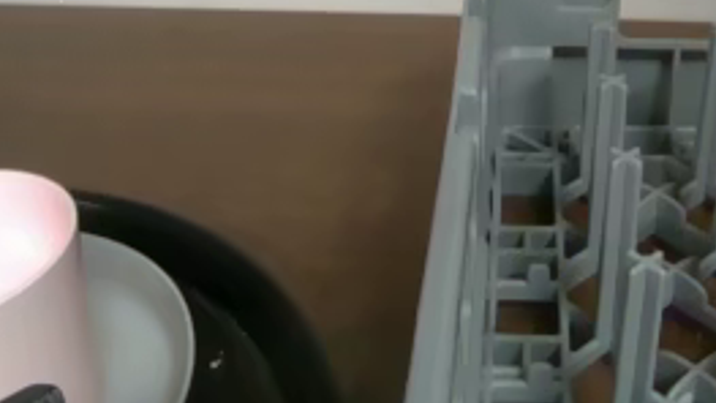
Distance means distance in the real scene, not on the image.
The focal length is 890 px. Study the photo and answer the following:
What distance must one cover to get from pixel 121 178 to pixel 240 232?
85mm

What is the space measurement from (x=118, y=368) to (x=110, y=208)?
9.0cm

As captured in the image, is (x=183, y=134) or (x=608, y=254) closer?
(x=608, y=254)

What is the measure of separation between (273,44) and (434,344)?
421mm

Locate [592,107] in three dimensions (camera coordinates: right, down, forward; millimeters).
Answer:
(109, -43, 399)

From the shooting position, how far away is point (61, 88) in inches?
22.19

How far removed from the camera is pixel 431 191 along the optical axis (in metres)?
0.440

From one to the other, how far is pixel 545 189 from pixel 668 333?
0.350ft

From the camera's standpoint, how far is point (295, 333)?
1.109 ft

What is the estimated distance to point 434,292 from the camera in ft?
0.717

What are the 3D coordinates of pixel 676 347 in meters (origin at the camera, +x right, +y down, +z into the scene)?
(0.120, 0.055, 0.325)

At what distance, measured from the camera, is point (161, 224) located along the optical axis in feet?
1.301

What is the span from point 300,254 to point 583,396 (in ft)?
0.501

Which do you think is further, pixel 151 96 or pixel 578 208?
pixel 151 96

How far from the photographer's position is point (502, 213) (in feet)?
1.341

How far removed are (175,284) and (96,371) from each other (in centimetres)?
7.5

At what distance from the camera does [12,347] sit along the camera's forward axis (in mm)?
263

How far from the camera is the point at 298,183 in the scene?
1.501ft

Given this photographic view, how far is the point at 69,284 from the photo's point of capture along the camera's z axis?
278mm

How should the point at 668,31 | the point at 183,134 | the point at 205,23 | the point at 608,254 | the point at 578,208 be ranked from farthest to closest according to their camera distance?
the point at 205,23, the point at 668,31, the point at 183,134, the point at 578,208, the point at 608,254

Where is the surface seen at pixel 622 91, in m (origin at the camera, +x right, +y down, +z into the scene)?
(0.106, -0.044, 0.341)

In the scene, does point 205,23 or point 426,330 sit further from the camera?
point 205,23

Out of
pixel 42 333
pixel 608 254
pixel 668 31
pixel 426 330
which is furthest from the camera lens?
pixel 668 31
